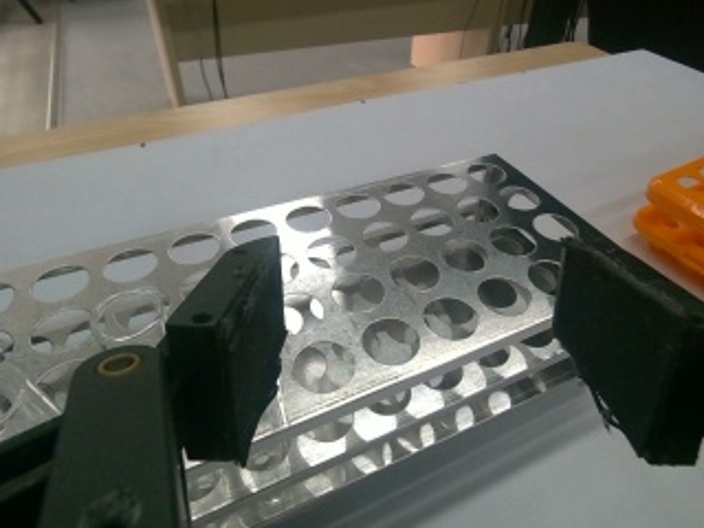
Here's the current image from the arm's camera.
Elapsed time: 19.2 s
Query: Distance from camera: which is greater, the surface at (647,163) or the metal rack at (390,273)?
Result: The surface at (647,163)
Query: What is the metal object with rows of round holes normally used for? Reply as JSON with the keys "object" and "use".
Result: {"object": "test tube rack", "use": "holding test tubes upright"}
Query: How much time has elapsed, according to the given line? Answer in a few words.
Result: 19.2 s
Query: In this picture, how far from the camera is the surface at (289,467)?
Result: 0.155 m
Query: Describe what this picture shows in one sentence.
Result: A black two-fingered gripper is positioned over a silver metal rack full of round holes on a pale table, with part of an orange plastic object at the right edge.
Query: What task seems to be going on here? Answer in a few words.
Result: Handling test tubes in a rack
